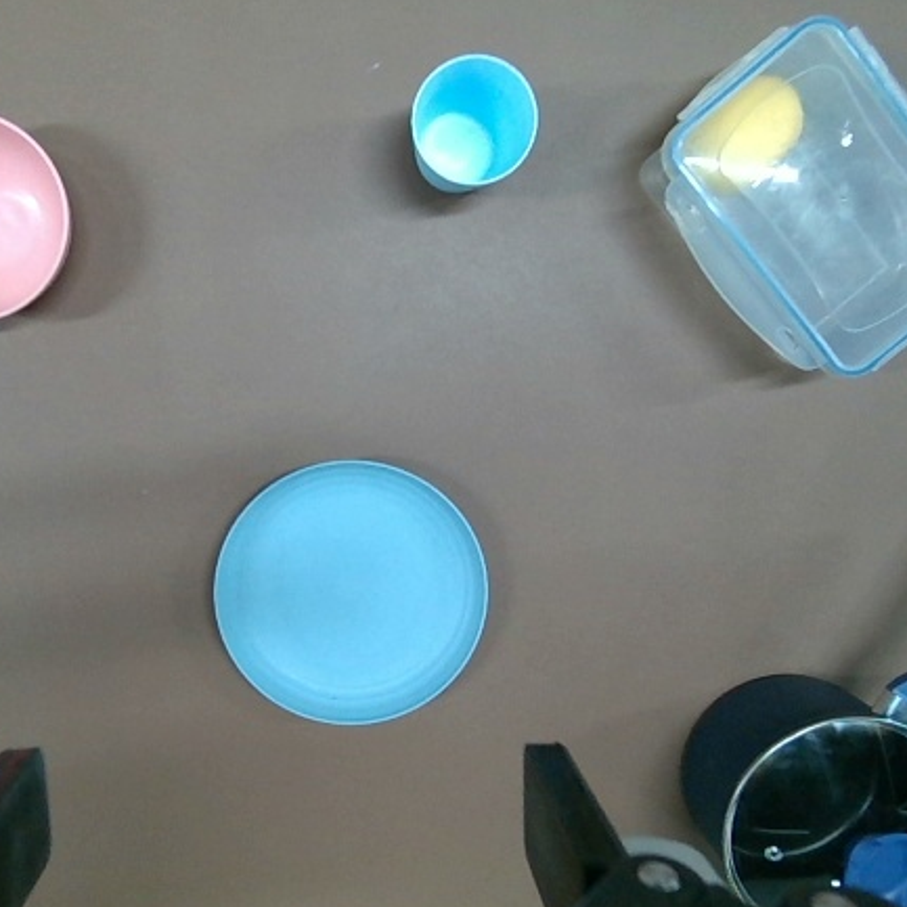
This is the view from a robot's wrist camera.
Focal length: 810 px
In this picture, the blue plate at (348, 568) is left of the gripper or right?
Right
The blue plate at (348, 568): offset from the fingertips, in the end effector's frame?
Right: 2.0 cm, down: 7.1 cm, forward: 44.0 cm
